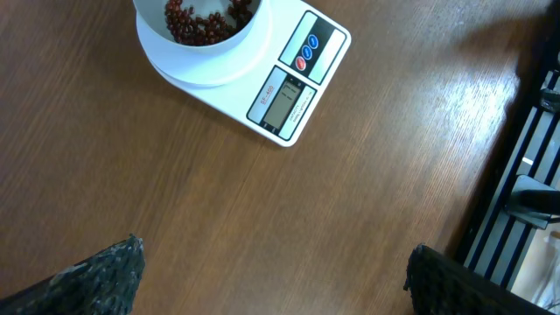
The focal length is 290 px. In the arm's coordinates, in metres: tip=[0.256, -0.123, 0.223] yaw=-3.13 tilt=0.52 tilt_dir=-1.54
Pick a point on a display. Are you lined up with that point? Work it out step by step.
Display: at (283, 104)
Going straight down, the gripper lands at: (281, 200)
Error right in the image ≈ 0.000 m
Error up in the image ≈ 0.108 m
Image right, in the arm's axes = (cos(yaw), sin(yaw)) = (cos(-3.13), sin(-3.13)) = (-1.000, -0.012)
Image up, in the arm's axes = (-sin(yaw), cos(yaw)) = (0.012, -1.000)
Move = error right × image right + error up × image up = 0.000 × (-1.000, -0.012) + 0.108 × (0.012, -1.000) = (0.001, -0.108) m
Target = tip + move = (0.256, -0.123) + (0.001, -0.108) = (0.257, -0.231) m
Distance to move = √(0.001² + (-0.108)²) = 0.108 m
Lined up (within 0.02 m)? 0.108 ≥ 0.02, so no
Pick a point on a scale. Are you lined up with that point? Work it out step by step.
Scale: at (261, 81)
Going straight down, the gripper lands at: (281, 200)
Error right in the image ≈ -0.023 m
Error up in the image ≈ 0.132 m
Image right, in the arm's axes = (cos(yaw), sin(yaw)) = (cos(-3.13), sin(-3.13)) = (-1.000, -0.012)
Image up, in the arm's axes = (-sin(yaw), cos(yaw)) = (0.012, -1.000)
Move = error right × image right + error up × image up = -0.023 × (-1.000, -0.012) + 0.132 × (0.012, -1.000) = (0.025, -0.132) m
Target = tip + move = (0.256, -0.123) + (0.025, -0.132) = (0.281, -0.255) m
Distance to move = √(0.025² + (-0.132)²) = 0.134 m
Lined up (within 0.02 m)? 0.134 ≥ 0.02, so no
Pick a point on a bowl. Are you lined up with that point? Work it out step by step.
Bowl: at (146, 13)
Going straight down, the gripper lands at: (281, 200)
Error right in the image ≈ -0.126 m
Error up in the image ≈ 0.176 m
Image right, in the arm's axes = (cos(yaw), sin(yaw)) = (cos(-3.13), sin(-3.13)) = (-1.000, -0.012)
Image up, in the arm's axes = (-sin(yaw), cos(yaw)) = (0.012, -1.000)
Move = error right × image right + error up × image up = -0.126 × (-1.000, -0.012) + 0.176 × (0.012, -1.000) = (0.128, -0.174) m
Target = tip + move = (0.256, -0.123) + (0.128, -0.174) = (0.384, -0.297) m
Distance to move = √(0.128² + (-0.174)²) = 0.216 m
Lined up (within 0.02 m)? 0.216 ≥ 0.02, so no
